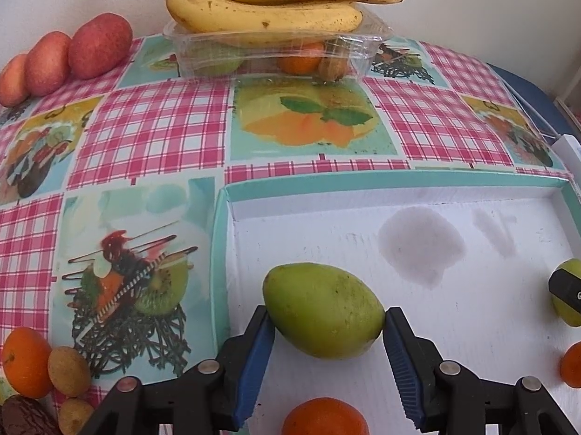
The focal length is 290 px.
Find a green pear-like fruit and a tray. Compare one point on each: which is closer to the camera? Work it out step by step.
Green pear-like fruit: at (324, 309), depth ~ 9.9 cm
Tray: at (500, 231), depth ~ 18.1 cm
Depths: 9.9 < 18.1
Closer to the camera: green pear-like fruit
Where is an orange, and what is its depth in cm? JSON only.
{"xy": [324, 433], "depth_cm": 8.7}
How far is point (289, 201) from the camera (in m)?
0.15
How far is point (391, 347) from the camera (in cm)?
10.4
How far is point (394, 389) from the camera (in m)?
0.12
